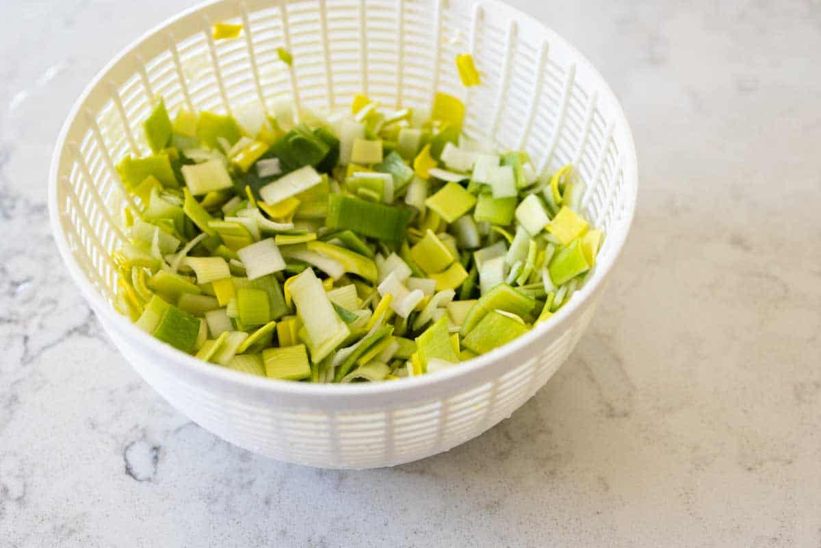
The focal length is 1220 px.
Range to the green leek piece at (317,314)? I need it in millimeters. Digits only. 481
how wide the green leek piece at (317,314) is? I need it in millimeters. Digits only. 13
